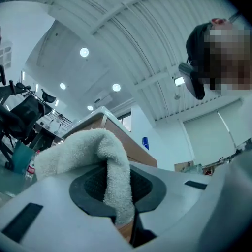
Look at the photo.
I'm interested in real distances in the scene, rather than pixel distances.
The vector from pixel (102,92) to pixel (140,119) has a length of 3.67 m.
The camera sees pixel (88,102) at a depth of 6.51 m.
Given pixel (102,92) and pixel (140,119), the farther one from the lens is pixel (102,92).
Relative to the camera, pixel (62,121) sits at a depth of 5.12 m.
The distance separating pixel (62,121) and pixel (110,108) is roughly 4.54 m.
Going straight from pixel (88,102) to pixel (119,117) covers 3.49 m.
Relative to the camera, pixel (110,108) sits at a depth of 6.74 m.
